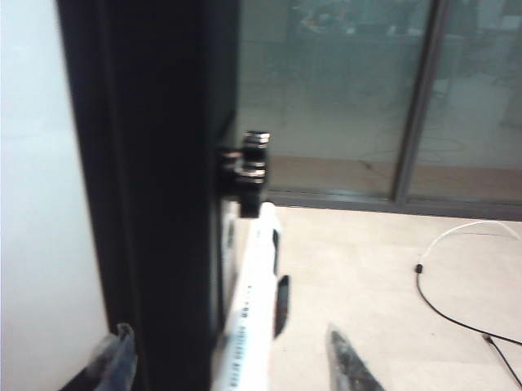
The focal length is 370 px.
Input: Work out where to send the fingers, relative to themselves, to reach the black clip @ column 249, row 171.
Output: 0.2 in right, 1.6 in up and 0.6 in forward
Input: Measure the gap from the fingertips to the pen @ column 253, row 301.
Output: 0.6 in
